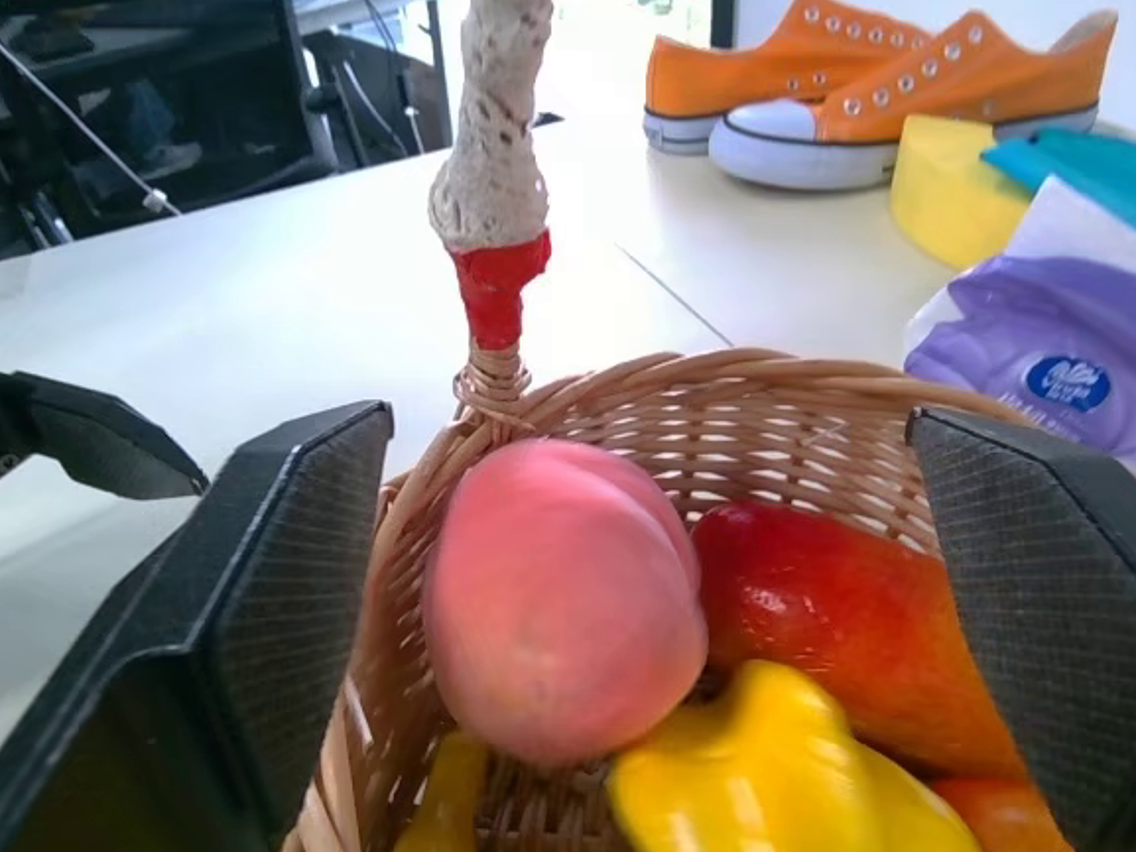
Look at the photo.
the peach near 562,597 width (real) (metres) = 0.06
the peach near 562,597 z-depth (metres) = 0.16
